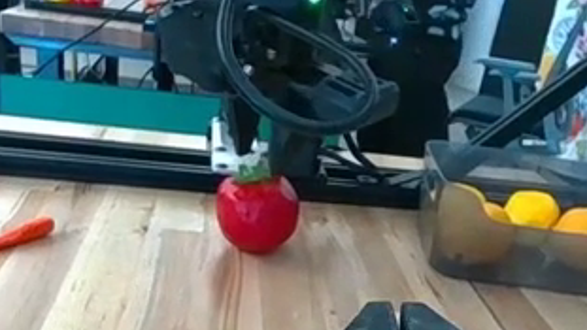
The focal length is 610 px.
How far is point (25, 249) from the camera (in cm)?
44.9
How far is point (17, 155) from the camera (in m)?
0.568
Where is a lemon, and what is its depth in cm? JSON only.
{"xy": [527, 204], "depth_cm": 57.2}
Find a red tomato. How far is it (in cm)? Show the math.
Position in the image: (255, 204)
Endpoints: (218, 216), (297, 213)
Apparent span = √((297 - 218)² + (216 - 213)²) = 79 px
Real span ≈ 6.3 cm
Depth = focal length × real span / apparent span = 610 × 6.3 / 79 = 48.6 cm
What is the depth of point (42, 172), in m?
0.574
